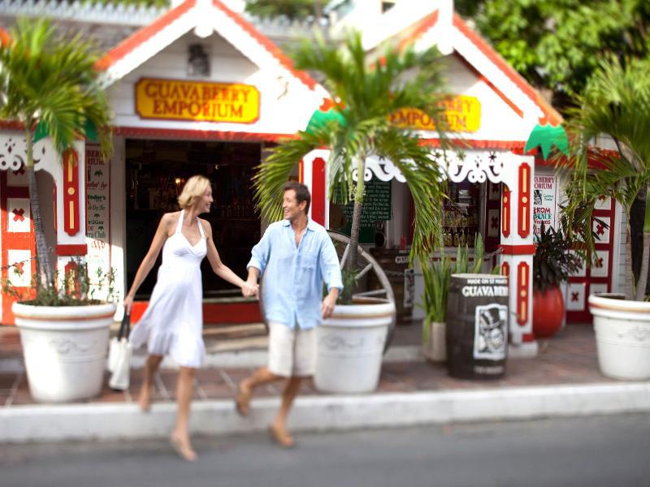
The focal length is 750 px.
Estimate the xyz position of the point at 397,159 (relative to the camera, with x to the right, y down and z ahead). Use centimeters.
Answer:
(67, -78, 691)

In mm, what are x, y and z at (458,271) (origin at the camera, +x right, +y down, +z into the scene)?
(1340, 281, 7477)

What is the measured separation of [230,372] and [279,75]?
120 inches

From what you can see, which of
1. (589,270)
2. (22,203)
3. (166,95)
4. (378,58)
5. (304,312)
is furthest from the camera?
(589,270)

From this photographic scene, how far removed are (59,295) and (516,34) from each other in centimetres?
757

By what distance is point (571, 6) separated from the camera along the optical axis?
10.6 m

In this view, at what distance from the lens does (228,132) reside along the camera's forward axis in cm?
766

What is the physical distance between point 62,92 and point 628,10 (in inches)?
313

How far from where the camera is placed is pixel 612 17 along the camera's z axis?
10453 millimetres

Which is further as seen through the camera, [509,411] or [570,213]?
[570,213]

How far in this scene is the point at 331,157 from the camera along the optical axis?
21.4 feet

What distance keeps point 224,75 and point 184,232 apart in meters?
2.86

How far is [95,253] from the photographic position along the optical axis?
922cm

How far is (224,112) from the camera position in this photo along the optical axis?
25.1ft

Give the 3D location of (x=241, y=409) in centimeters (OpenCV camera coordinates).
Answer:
(-61, 122, 546)

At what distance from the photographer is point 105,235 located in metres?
9.27

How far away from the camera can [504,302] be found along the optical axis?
6773 mm

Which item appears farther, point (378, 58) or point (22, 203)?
point (22, 203)

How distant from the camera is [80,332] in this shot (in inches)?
228

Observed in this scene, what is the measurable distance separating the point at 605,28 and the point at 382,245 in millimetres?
4373

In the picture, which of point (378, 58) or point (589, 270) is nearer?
point (378, 58)

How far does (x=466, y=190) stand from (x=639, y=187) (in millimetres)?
3327

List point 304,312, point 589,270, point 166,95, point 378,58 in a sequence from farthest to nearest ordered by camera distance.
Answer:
point 589,270
point 166,95
point 378,58
point 304,312
